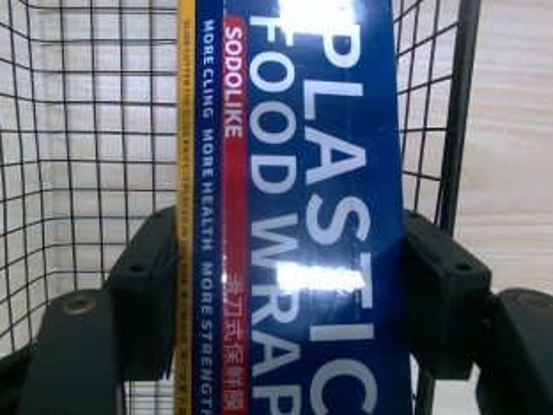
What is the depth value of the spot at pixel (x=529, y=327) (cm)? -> roughly 6.5 cm
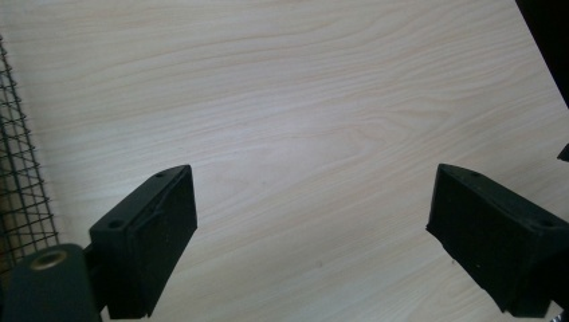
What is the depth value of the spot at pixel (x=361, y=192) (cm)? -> roughly 27.5 cm
